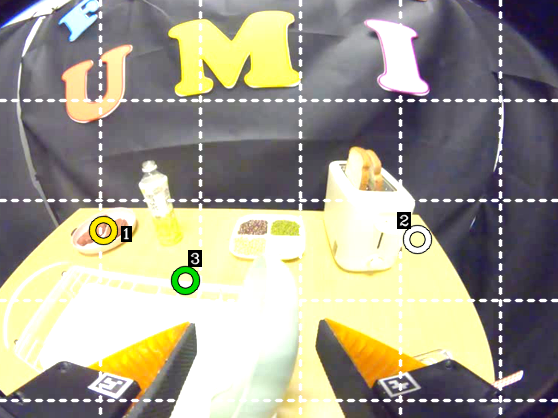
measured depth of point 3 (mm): 416
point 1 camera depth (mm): 546
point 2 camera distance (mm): 555
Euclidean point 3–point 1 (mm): 350
